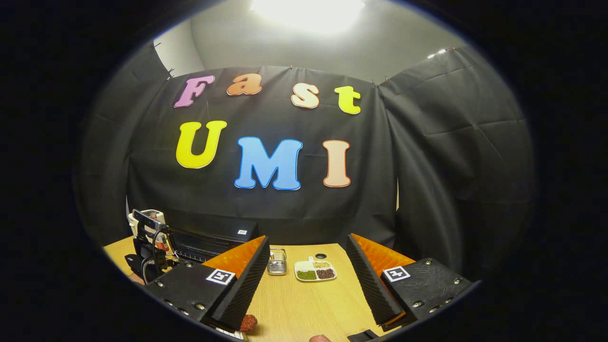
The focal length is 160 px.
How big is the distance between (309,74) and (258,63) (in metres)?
0.49

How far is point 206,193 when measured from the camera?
2.222 ft

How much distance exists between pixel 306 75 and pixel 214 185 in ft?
3.33

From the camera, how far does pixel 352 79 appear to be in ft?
3.17

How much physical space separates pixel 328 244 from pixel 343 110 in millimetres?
922

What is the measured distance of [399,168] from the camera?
0.81 meters

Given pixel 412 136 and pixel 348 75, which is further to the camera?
pixel 348 75

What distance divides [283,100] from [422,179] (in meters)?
0.95

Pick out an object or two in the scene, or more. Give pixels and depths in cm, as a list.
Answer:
- oven (209, 240): 36.1 cm
- basket (277, 261): 47.5 cm

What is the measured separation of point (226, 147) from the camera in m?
0.72

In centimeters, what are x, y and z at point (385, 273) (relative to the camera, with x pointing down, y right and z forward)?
(6.6, 4.7, 6.2)

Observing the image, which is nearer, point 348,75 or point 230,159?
point 230,159

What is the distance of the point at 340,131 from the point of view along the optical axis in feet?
2.85

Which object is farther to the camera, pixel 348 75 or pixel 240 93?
pixel 348 75

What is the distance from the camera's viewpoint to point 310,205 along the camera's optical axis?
2.558 feet

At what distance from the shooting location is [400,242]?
2.385ft

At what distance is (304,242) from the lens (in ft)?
2.45

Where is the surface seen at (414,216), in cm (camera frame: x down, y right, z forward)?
(26.2, 60.2, 65.2)
